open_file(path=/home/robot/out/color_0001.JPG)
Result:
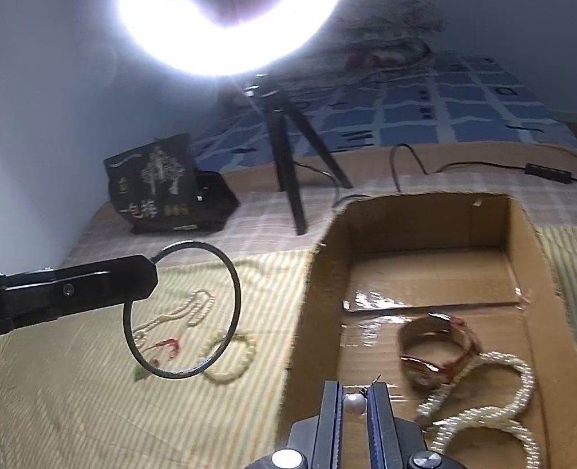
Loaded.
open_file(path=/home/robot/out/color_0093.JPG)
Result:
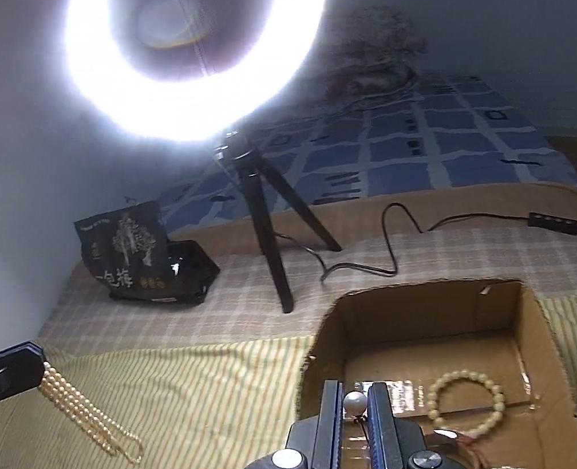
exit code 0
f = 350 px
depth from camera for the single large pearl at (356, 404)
103 mm
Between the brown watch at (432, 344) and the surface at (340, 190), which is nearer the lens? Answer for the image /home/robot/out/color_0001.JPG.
the brown watch at (432, 344)
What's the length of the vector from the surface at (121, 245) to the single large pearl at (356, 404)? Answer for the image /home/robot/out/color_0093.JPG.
446 mm
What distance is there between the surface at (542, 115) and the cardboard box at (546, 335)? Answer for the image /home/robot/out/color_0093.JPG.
1575 mm
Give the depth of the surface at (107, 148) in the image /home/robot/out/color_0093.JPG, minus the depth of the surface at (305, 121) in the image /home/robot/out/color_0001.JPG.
377 mm
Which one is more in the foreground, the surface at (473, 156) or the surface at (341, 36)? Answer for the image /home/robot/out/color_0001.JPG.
the surface at (473, 156)
